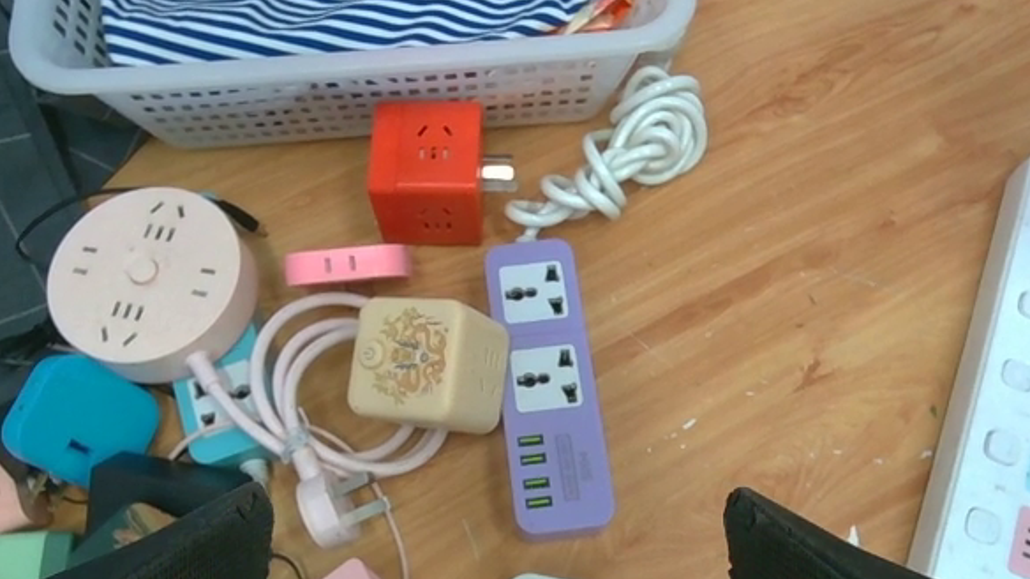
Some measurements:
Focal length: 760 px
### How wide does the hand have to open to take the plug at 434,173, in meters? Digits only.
0.082

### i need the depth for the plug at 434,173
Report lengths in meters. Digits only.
0.398

